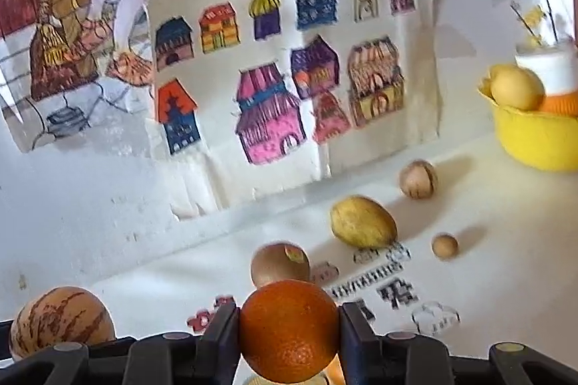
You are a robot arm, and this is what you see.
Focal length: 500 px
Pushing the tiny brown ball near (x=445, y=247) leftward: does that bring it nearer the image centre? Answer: Yes
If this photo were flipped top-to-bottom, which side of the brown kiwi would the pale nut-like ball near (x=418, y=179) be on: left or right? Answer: Right
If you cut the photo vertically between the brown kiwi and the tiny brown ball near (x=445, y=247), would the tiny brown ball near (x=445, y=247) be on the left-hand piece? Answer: No
